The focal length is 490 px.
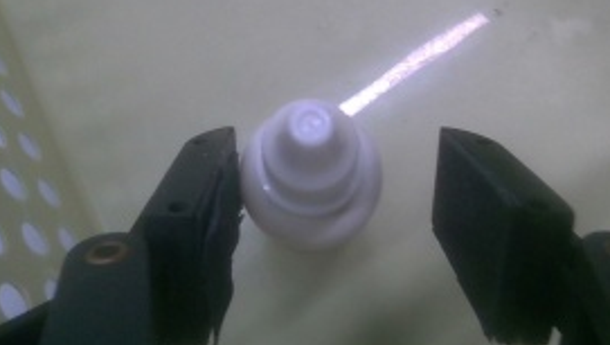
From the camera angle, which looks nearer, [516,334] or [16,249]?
[516,334]

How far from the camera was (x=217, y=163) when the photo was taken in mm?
86

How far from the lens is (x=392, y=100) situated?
0.16m

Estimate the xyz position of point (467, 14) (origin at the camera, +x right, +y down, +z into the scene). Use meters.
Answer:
(0.056, -0.054, 0.165)

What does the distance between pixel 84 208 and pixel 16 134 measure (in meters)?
0.03

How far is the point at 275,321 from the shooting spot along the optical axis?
150mm

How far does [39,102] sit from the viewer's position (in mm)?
163

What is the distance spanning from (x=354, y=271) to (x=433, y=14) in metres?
0.09

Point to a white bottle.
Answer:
(314, 174)

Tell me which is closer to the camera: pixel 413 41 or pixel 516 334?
pixel 516 334

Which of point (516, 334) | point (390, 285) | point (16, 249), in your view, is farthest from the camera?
point (390, 285)

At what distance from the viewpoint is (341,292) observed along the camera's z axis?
0.497 feet

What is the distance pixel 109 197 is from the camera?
6.21 inches

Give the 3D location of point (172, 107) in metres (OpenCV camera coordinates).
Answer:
(-0.045, -0.022, 0.163)

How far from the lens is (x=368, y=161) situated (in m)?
0.10

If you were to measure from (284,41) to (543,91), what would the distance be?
87 millimetres

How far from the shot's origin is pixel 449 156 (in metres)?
0.10

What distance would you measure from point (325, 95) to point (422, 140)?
0.04m
